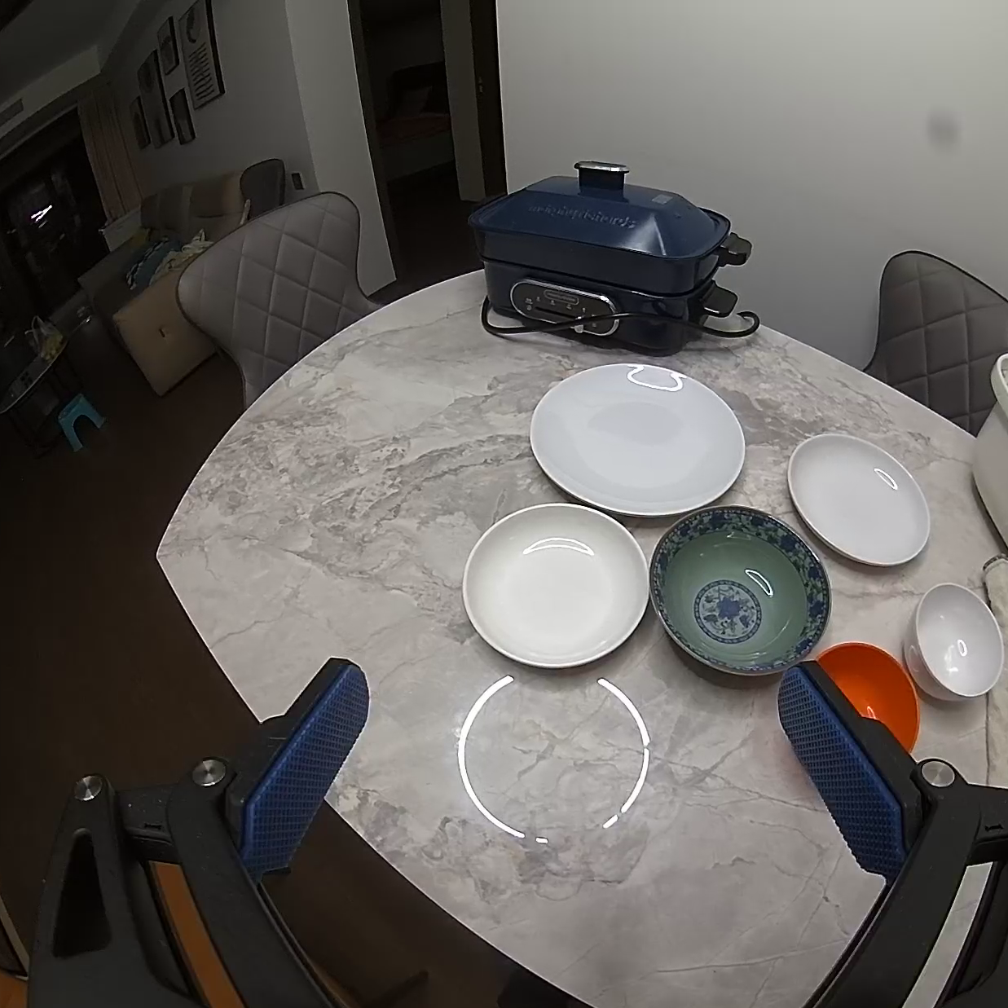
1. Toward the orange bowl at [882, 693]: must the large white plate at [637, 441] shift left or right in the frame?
right
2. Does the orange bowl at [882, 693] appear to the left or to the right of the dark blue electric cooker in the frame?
right
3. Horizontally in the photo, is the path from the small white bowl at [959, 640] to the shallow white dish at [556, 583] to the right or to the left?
left
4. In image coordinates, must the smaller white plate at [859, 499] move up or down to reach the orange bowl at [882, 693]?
down
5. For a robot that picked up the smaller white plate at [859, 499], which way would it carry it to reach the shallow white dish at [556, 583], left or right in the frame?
left
